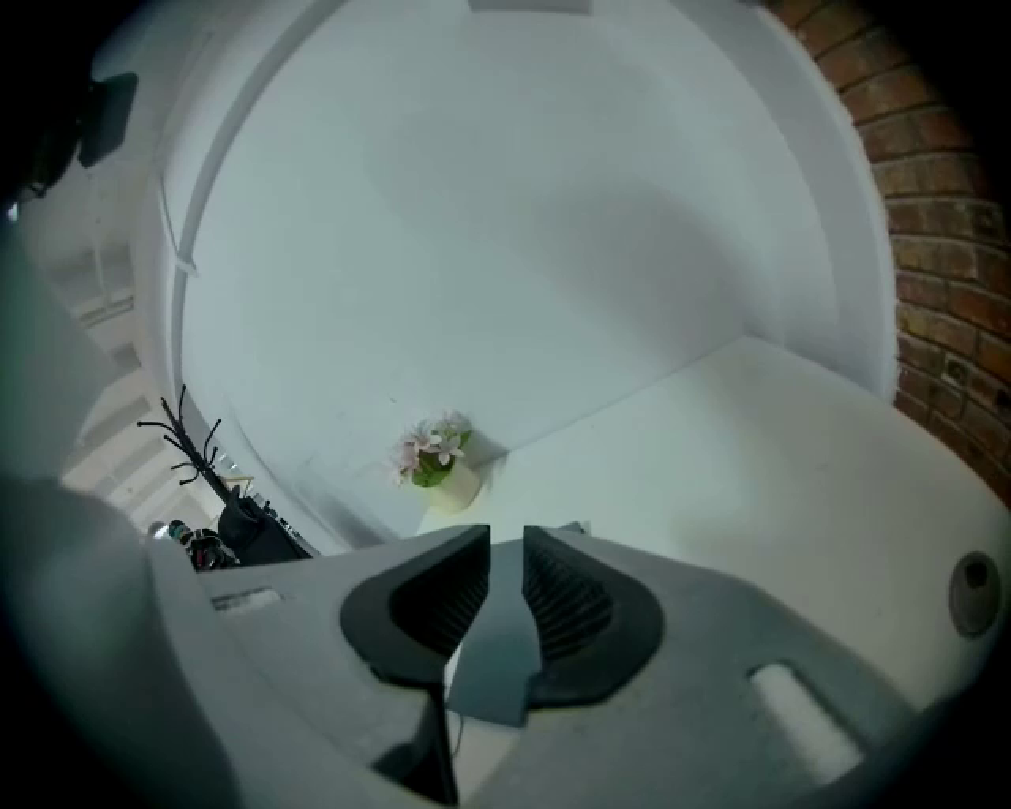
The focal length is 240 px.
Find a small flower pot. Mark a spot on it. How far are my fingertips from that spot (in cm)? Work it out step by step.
Where the fingertips would meet: pixel (492, 515), depth ~ 10.7 cm
Small flower pot: pixel (458, 490), depth ~ 46.7 cm
Forward = object depth - fingertip depth = 46.7 - 10.7 = 36.0 cm
Right of the fingertips ~ -9.2 cm
Down from the fingertips ~ 12.5 cm
Straight-line distance = sqrt(forward**2 + right**2 + down**2) = sqrt(36.0**2 + (-9.2)**2 + 12.5**2) = 39.2 cm
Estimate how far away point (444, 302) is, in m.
0.441
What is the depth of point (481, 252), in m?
0.389
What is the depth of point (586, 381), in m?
0.459
